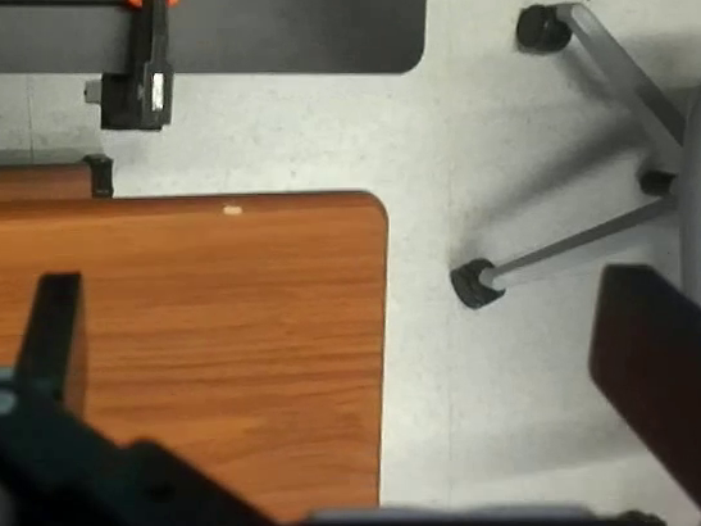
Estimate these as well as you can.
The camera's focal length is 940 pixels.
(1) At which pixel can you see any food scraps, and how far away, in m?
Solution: The camera can't see the food scraps from here.
